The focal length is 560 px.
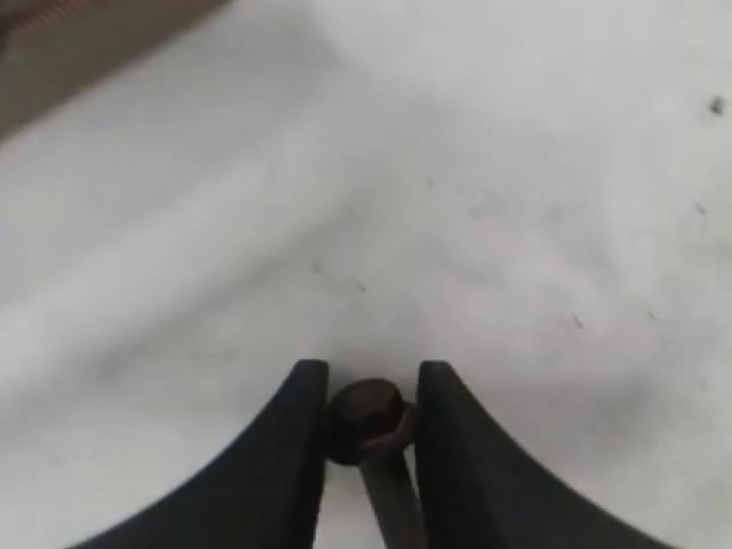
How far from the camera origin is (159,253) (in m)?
0.124

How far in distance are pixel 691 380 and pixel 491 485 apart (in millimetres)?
99

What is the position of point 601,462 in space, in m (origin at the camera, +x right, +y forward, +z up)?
(0.059, 0.144, -0.054)

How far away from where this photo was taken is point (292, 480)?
0.241 feet

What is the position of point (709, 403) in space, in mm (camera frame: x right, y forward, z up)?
(89, 148, -40)

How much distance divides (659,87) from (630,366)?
0.069m

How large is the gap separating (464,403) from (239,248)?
6.0 cm

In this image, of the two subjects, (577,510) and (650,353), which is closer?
(577,510)

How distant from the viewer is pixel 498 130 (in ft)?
0.436

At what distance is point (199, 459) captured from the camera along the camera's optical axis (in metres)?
0.128

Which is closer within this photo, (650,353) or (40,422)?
(40,422)

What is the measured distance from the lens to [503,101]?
0.133 metres

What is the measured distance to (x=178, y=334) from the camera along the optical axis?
0.126m

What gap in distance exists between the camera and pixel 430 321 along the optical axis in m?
0.134

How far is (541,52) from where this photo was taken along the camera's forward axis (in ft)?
0.436

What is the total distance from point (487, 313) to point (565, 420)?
3.4 centimetres

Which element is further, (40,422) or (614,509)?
(614,509)
